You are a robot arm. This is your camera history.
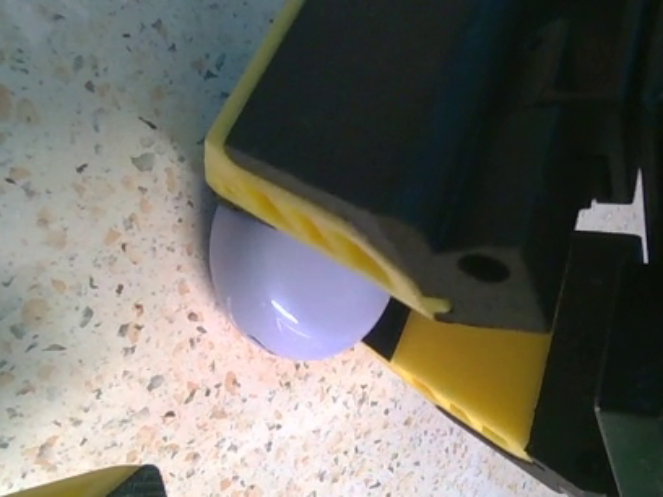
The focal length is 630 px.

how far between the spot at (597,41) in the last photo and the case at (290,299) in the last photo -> Straight line: 7.5 centimetres.
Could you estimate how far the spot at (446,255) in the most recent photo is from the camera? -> 7.1 centimetres or so.
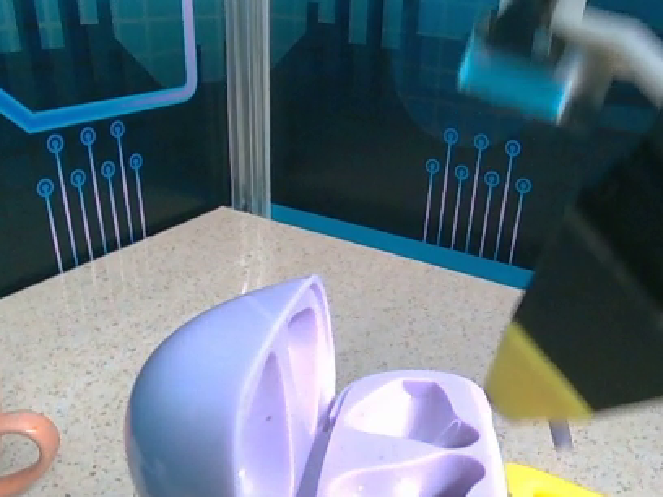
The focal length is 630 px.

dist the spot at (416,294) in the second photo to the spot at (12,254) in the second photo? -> Straight line: 38.5 centimetres.
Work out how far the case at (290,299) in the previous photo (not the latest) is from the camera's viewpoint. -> 13.0 centimetres, roughly.
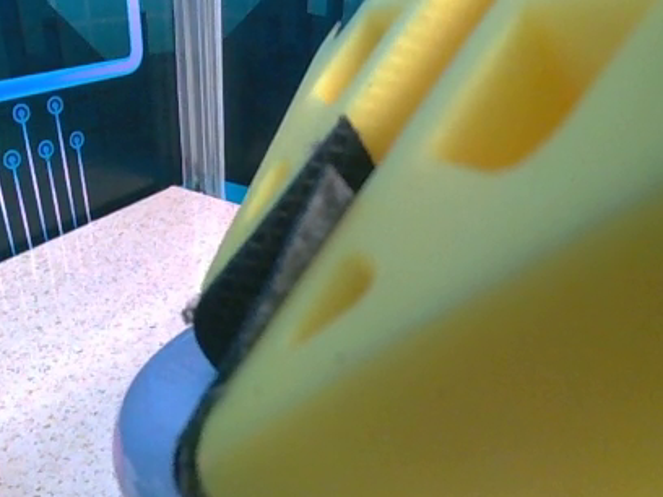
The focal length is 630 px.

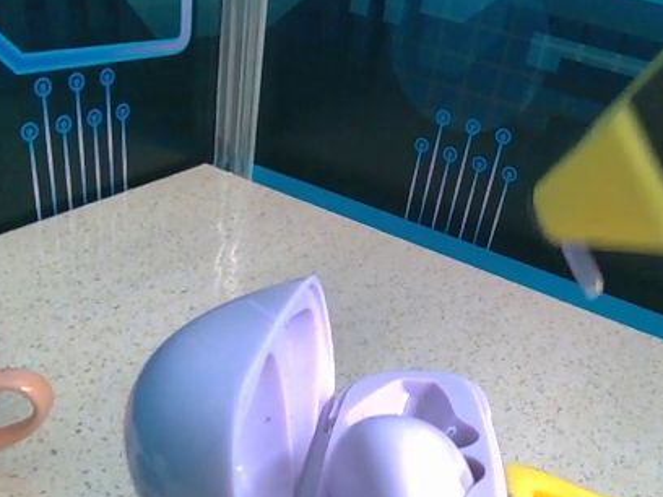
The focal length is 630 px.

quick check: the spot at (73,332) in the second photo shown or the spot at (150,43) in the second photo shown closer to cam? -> Going with the spot at (73,332) in the second photo shown.
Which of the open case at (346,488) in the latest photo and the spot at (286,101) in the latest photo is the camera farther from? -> The spot at (286,101) in the latest photo lies farther out.
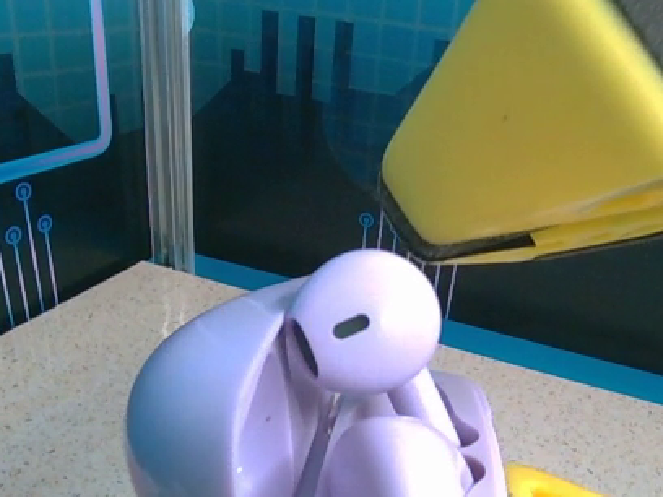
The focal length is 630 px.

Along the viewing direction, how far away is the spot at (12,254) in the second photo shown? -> Its depth is about 62.2 centimetres.
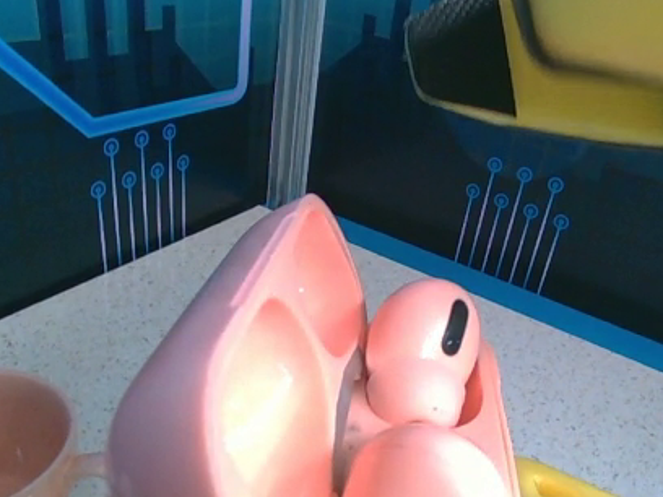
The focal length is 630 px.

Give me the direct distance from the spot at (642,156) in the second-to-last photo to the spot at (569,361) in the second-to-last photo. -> The distance is about 64.7 centimetres.
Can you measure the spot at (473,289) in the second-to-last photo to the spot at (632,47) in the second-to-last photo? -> Straight line: 64.6 centimetres.
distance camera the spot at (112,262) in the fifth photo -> It's about 76.6 centimetres away.
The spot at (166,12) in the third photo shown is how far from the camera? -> Around 73.3 centimetres.
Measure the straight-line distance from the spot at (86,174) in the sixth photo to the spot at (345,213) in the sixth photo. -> It comes to 34.3 centimetres.
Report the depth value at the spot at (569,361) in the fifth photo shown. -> 65.9 centimetres.
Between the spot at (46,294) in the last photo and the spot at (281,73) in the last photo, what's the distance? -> Around 37.2 centimetres, point to point.
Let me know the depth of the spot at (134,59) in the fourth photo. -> Depth: 69.5 centimetres.
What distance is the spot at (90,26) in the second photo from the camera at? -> About 63.6 centimetres from the camera.
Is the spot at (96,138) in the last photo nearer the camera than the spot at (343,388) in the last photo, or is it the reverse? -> That would be the spot at (343,388) in the last photo.
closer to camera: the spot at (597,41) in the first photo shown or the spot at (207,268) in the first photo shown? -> The spot at (597,41) in the first photo shown, by the look of it.
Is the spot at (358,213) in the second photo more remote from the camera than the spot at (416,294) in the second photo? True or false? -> true
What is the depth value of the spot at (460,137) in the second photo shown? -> Looks like 70.6 centimetres.
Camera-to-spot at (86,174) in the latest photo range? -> I'd estimate 62.2 centimetres.
